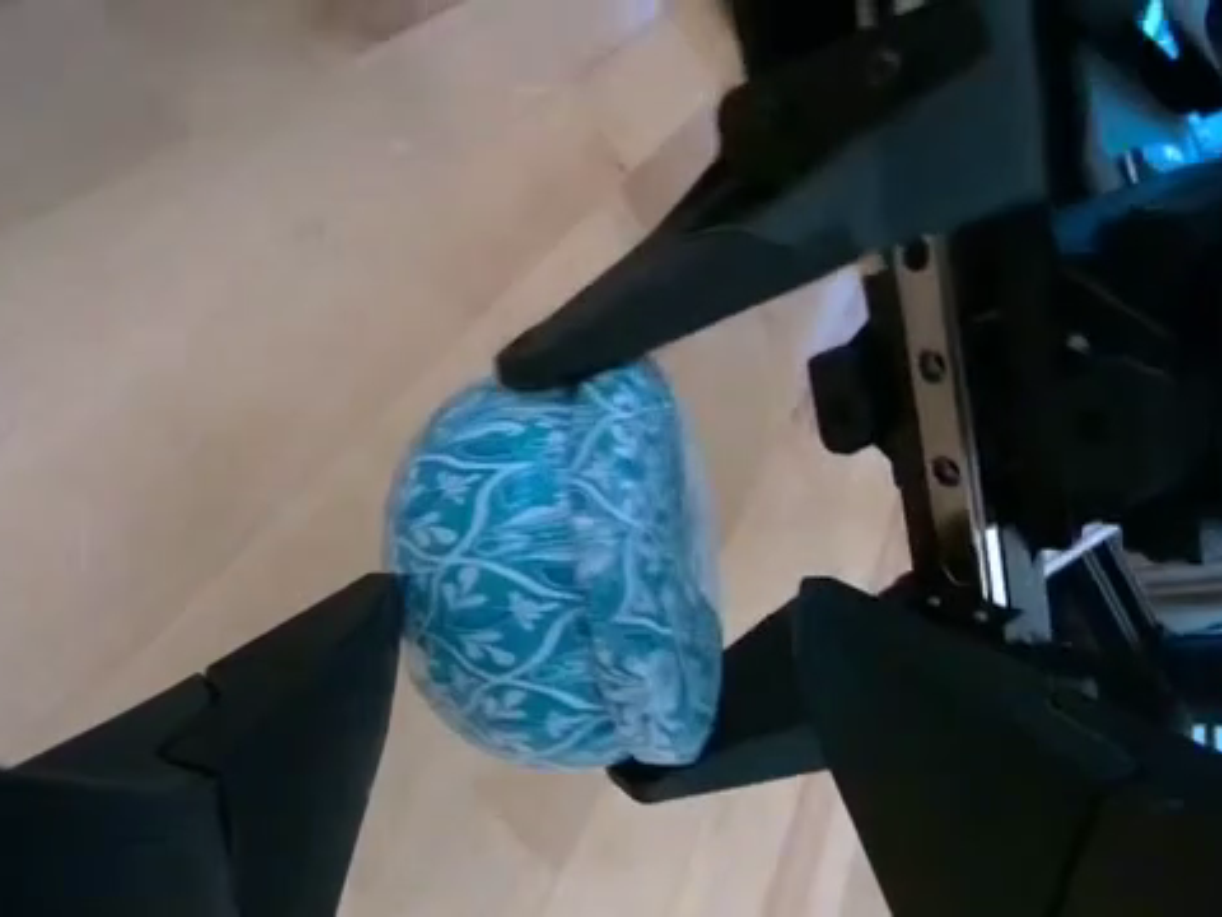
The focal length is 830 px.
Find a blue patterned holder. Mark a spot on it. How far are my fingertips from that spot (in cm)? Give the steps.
Where the fingertips would meet: at (595, 610), depth ~ 11.0 cm
Blue patterned holder: at (548, 531), depth ~ 10.4 cm
Ahead = object depth - fingertip depth = 10.4 - 11.0 = -0.6 cm
Right of the fingertips ~ -0.6 cm
Down from the fingertips ~ -1.1 cm
Total distance = sqrt(ahead**2 + right**2 + down**2) = sqrt((-0.6)**2 + (-0.6)**2 + (-1.1)**2) = 1.4 cm
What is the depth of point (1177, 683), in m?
0.63
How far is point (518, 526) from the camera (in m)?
0.10
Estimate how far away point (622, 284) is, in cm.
11.1
